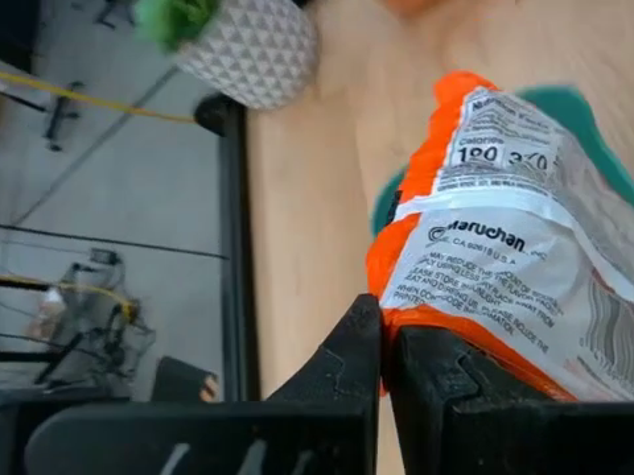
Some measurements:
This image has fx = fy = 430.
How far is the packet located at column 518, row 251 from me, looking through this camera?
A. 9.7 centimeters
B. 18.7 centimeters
A
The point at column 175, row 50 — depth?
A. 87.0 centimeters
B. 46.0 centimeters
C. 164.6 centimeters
B
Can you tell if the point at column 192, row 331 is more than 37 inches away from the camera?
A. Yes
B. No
A
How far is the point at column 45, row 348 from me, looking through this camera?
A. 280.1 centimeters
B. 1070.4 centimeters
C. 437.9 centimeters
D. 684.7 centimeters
A
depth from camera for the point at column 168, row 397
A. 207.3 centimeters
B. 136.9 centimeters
A
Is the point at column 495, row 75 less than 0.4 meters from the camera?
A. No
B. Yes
B
